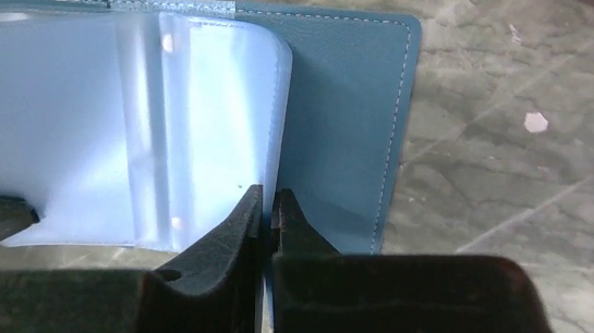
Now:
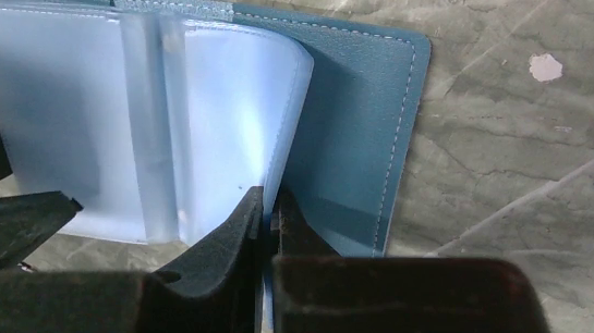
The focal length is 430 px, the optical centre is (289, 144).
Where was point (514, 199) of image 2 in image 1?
[500, 223]
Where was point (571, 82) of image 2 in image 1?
[552, 134]
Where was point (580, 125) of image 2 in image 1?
[555, 167]
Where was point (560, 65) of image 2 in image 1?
[546, 122]
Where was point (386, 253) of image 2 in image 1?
hidden
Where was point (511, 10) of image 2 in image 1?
[517, 78]
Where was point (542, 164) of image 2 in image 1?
[524, 196]
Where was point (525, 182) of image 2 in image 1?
[510, 209]
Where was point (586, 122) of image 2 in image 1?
[560, 164]
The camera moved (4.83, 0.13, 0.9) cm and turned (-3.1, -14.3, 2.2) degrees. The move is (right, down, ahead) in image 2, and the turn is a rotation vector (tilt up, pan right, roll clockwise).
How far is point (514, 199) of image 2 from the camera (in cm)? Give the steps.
Match in image 1: (500, 223)
Lens distortion: small
Corrected for the turn = (500, 223) rotated by (3.1, 14.3, -2.2) degrees = (656, 199)
Disparity in x = 656 − 514 = 142 px
Pixels from centre = 656 − 289 = 367 px
Depth = (focal length × move right − pixels from centre × move ahead) / disparity = (430 × 4.83 − 367 × 0.9) / 142 = (2076.9 − 330.3) / 142 = 1746.6 / 142 = 12.3 cm
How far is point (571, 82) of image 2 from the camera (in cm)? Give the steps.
Match in image 1: (552, 134)
Lens distortion: small
Corrected for the turn = (552, 134) rotated by (3.1, 14.3, -2.2) degrees = (731, 91)
Disparity in x = 731 − 571 = 160 px
Pixels from centre = 731 − 289 = 442 px
Depth = (focal length × move right − pixels from centre × move ahead) / disparity = (430 × 4.83 − 442 × 0.9) / 160 = (2076.9 − 397.8) / 160 = 1679.1 / 160 = 10.5 cm
